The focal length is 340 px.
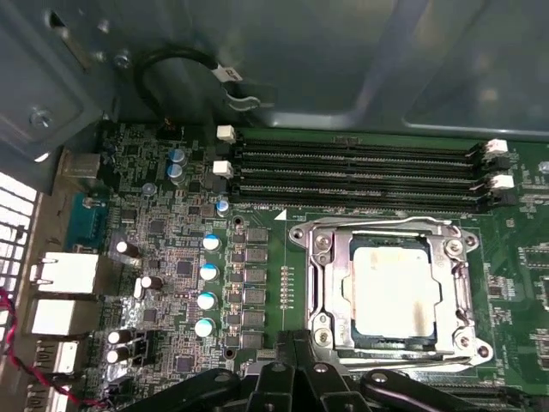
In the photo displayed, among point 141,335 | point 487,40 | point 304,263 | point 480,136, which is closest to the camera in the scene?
point 487,40

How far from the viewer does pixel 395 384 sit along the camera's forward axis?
0.097 meters

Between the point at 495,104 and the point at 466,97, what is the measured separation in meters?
0.018

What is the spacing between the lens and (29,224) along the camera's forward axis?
143mm

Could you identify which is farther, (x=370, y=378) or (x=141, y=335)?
(x=141, y=335)

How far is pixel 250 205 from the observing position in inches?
7.42

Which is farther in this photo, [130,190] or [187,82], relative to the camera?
[130,190]

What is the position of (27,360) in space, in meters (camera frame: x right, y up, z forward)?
(-0.105, -0.064, 0.144)

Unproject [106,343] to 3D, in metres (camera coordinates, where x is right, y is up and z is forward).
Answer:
(-0.082, -0.065, 0.165)

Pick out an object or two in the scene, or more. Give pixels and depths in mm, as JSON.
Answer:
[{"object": "metal-framed motherboard socket", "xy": [319, 258], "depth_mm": 177}]

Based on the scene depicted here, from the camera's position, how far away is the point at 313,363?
0.112m

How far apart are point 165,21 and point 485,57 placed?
0.438 ft

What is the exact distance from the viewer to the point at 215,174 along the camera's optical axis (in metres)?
0.177

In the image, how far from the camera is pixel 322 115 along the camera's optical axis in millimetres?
195

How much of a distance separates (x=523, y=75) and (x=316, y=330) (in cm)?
15.3

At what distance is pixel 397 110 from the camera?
18.3cm

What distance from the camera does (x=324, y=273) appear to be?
0.572 ft

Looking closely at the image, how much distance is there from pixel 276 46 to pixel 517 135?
0.157 metres
